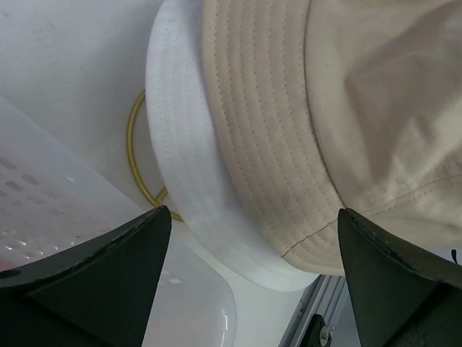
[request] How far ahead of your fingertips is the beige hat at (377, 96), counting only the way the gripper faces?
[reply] Estimated 4.2 centimeters.
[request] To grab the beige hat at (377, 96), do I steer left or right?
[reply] I'd say right.
